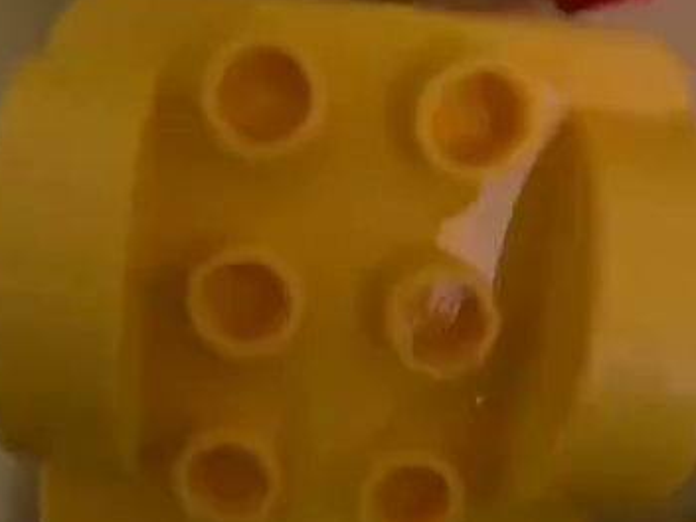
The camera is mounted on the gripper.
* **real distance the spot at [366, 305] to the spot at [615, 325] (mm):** 19
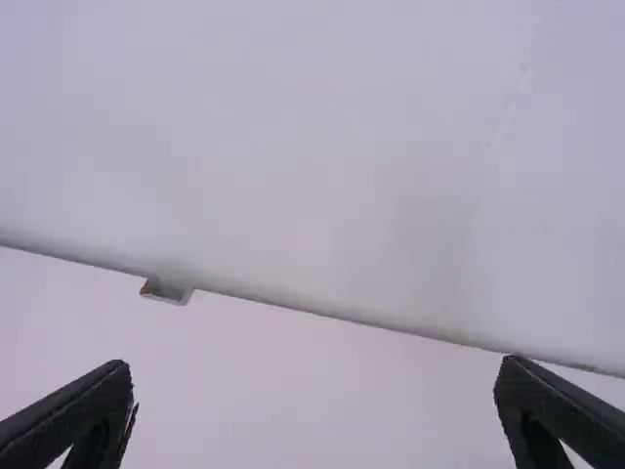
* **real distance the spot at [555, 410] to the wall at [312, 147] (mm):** 333
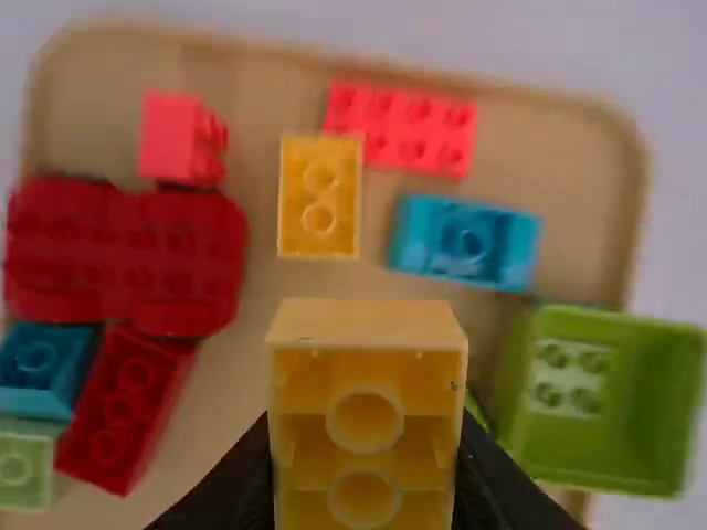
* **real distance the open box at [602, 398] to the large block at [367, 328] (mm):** 146
